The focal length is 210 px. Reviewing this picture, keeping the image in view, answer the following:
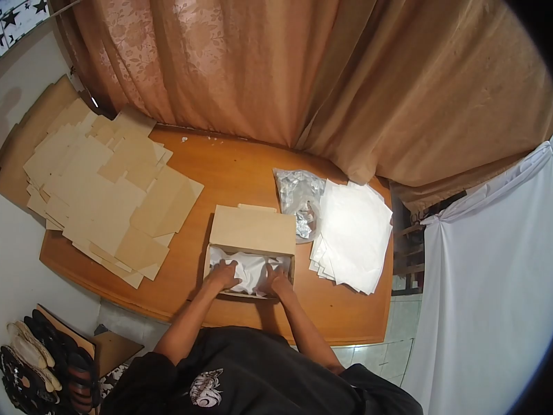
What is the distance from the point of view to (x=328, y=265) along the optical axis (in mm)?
726

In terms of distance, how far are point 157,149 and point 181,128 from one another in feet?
0.537

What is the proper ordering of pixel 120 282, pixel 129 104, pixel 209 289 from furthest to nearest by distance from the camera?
pixel 129 104 → pixel 120 282 → pixel 209 289

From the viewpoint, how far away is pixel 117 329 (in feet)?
3.073

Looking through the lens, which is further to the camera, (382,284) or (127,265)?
(382,284)

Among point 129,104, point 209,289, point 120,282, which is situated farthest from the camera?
point 129,104

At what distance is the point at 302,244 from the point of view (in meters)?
0.758

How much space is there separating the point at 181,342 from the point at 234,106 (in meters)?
0.712

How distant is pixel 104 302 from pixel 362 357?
1950 mm

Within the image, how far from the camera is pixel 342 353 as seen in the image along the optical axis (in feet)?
4.186

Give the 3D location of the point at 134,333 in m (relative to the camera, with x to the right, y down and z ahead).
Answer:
(-0.907, 0.844, 0.994)

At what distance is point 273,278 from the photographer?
1.886 feet

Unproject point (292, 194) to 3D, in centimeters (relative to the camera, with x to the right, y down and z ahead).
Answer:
(5.7, -4.7, 77.6)

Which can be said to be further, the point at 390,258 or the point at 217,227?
the point at 390,258

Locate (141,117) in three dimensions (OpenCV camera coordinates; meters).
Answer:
(-0.575, -0.396, 0.729)

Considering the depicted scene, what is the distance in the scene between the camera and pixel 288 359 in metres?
0.310

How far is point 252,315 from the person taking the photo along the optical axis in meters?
0.632

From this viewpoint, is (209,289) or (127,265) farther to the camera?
(127,265)

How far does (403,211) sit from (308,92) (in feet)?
5.084

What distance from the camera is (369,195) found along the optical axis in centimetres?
89.4

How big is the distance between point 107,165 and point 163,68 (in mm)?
405

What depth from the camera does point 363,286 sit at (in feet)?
2.382

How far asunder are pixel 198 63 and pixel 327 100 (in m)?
0.406
